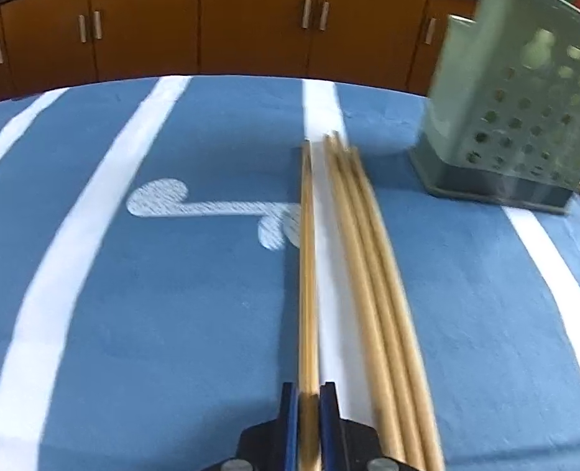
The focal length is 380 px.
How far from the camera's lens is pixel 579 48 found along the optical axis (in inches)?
5.81

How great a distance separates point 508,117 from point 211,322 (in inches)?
7.57

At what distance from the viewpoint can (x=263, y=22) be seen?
1.162m

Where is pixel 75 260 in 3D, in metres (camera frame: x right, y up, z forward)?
(-0.104, -0.008, 0.164)

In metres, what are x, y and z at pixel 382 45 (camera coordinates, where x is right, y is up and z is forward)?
(0.317, 0.703, 1.242)

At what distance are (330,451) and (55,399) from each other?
105 millimetres

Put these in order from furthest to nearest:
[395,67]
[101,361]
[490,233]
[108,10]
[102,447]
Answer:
[395,67], [108,10], [490,233], [101,361], [102,447]

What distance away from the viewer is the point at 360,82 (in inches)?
53.02

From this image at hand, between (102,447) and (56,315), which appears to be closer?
(102,447)

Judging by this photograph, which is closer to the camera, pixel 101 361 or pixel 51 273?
pixel 101 361

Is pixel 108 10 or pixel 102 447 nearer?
pixel 102 447

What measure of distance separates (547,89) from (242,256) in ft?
0.632

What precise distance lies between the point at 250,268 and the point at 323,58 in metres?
1.290

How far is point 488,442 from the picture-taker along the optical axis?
4.50 inches

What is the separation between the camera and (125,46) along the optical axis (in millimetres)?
1147

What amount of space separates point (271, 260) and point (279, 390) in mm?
63

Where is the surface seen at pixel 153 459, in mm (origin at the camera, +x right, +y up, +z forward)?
(-46, -71, 104)

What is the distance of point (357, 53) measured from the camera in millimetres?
1261

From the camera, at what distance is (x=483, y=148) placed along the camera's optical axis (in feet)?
0.672

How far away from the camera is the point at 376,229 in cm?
18.9

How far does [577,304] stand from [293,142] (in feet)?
0.678

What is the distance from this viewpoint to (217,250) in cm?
17.5

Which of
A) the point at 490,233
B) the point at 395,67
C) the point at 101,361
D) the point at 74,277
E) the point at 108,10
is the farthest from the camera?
the point at 395,67
